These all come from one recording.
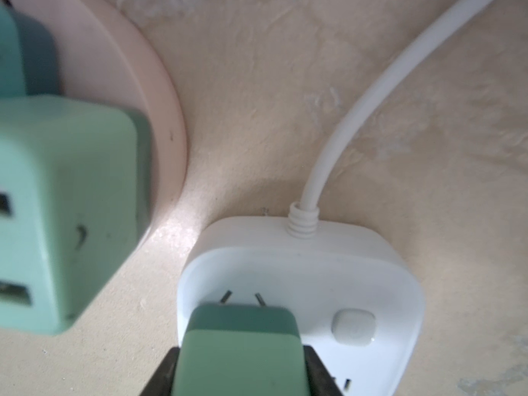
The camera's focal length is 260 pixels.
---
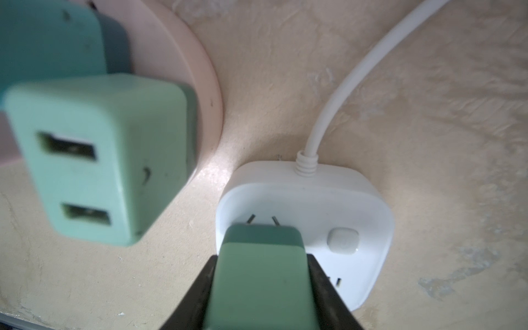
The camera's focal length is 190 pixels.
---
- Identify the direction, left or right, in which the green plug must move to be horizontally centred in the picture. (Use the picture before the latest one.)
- right
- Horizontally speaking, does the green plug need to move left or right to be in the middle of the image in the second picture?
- right
